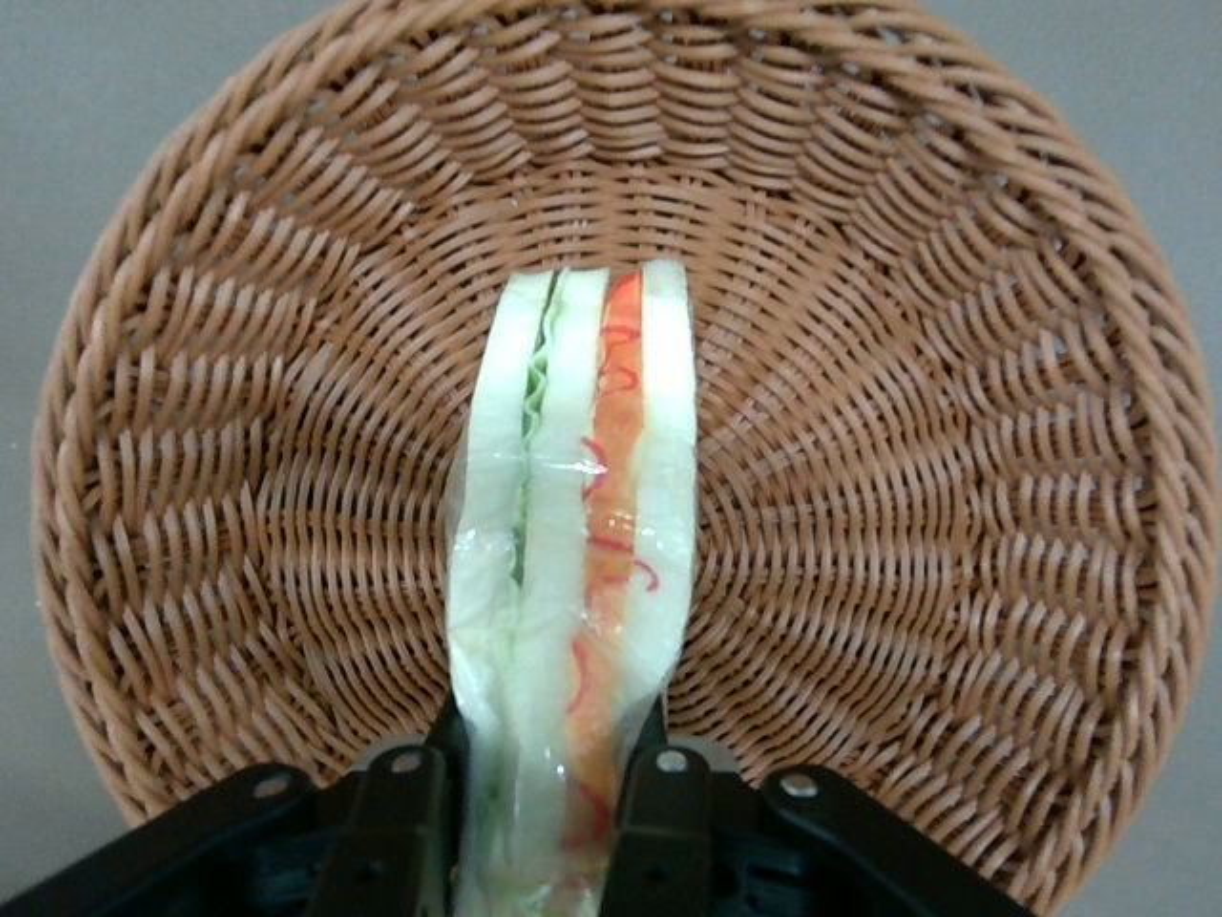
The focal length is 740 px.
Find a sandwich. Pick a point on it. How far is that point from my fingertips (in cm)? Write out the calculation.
Where the fingertips would meet: at (561, 705), depth ≈ 16.3 cm
Sandwich: at (571, 633), depth ≈ 13.7 cm
Ahead = object depth - fingertip depth = 13.7 - 16.3 = -2.6 cm
Right of the fingertips ≈ 0.4 cm
Down from the fingertips ≈ -2.2 cm
Straight-line distance = √(ahead² + right² + down²) = √((-2.6)² + 0.4² + (-2.2)²) = 3.4 cm
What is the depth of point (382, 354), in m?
0.216
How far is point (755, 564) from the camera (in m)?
0.224
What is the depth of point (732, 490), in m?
0.219
